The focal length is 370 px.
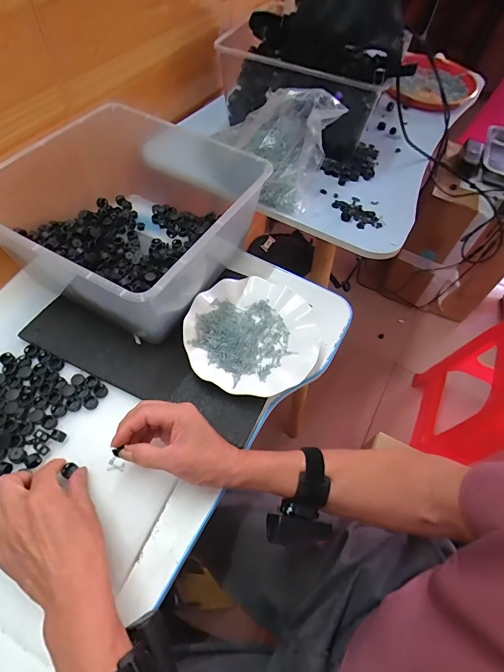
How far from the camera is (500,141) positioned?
1180 mm

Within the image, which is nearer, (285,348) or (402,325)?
(285,348)

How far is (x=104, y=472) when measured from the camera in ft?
1.415

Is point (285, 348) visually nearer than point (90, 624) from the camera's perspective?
No

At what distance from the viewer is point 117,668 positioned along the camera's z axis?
11.00 inches

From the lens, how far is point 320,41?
0.616 metres

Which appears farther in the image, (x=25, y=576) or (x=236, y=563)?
(x=236, y=563)

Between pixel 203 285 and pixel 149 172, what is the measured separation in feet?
0.870

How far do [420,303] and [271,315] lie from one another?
3.033 feet

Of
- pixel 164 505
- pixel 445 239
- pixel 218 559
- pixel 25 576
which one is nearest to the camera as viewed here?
pixel 25 576

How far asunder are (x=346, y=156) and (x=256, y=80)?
0.226 m

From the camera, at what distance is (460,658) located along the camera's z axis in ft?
0.905

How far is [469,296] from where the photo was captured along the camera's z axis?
1279mm

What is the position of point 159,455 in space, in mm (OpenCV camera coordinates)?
(-93, 120, 374)

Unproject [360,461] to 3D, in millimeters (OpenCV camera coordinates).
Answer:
(121, 139, 414)

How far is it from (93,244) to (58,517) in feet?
1.275

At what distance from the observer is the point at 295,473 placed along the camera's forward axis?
408 millimetres

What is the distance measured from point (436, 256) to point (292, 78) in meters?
0.796

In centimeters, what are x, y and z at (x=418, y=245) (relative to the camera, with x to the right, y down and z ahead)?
(53.8, -29.1, 119.6)

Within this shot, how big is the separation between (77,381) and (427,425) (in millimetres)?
939

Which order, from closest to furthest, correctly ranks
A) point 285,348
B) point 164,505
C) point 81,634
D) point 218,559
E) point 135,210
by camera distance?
point 81,634, point 164,505, point 285,348, point 218,559, point 135,210

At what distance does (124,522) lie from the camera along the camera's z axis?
411 mm

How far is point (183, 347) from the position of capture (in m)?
0.490
